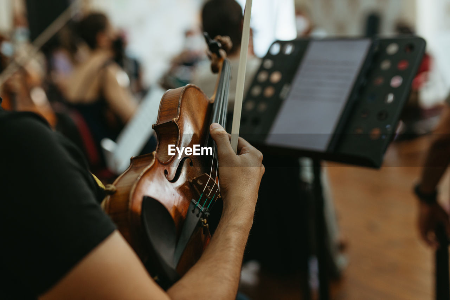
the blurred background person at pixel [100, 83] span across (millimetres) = 349
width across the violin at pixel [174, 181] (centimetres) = 16.4
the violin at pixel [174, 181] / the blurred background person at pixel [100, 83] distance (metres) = 1.589
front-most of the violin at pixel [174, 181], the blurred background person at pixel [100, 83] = violin
